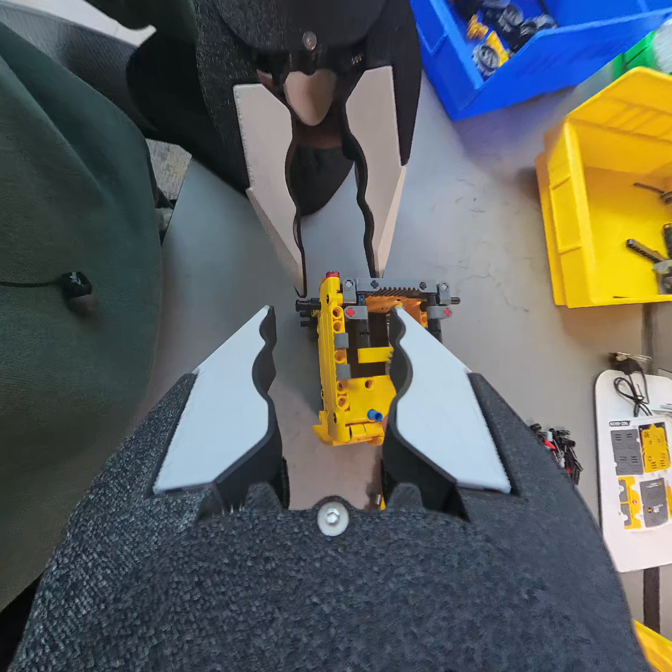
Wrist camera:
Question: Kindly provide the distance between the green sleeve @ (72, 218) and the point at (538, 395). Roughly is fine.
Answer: 42 cm

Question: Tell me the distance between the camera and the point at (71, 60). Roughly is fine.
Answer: 26 cm

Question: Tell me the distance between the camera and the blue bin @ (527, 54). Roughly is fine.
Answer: 25 cm

